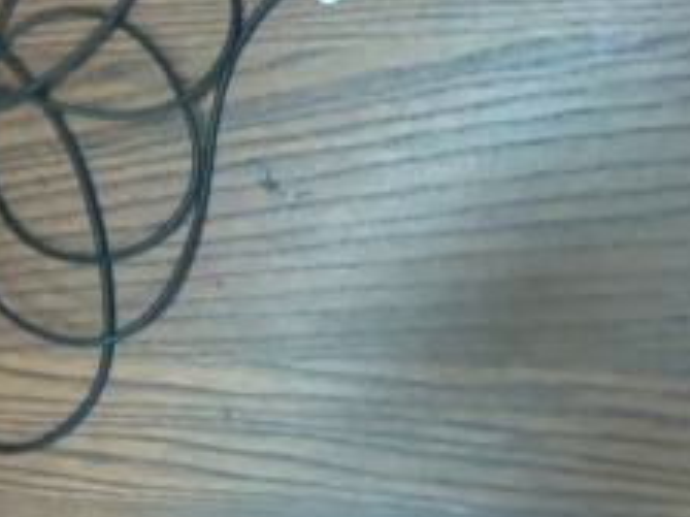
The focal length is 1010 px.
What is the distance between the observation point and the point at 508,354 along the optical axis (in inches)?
14.83

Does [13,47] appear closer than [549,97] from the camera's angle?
No

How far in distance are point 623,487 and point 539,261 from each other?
0.086m

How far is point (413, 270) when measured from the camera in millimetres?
381

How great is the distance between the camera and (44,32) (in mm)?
399

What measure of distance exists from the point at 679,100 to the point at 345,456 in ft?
0.585

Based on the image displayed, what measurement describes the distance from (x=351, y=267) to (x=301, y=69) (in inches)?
3.07

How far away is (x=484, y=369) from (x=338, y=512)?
0.258 ft

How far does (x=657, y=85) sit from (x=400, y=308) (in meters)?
0.121

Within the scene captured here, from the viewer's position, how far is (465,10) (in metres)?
0.373

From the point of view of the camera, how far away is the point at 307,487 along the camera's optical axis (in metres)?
0.391

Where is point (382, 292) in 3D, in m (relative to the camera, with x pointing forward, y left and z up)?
(0.383, -0.013, -0.013)

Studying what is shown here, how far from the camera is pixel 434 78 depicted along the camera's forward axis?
0.376 m

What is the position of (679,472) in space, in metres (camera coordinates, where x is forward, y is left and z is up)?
(0.370, -0.118, -0.076)

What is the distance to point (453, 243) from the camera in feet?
1.240

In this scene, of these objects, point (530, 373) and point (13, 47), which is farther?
point (13, 47)

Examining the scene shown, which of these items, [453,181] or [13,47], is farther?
[13,47]

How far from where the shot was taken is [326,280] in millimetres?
386

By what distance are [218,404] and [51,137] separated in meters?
0.128

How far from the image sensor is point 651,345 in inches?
14.52

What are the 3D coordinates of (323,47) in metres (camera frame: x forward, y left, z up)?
(0.382, 0.009, 0.080)
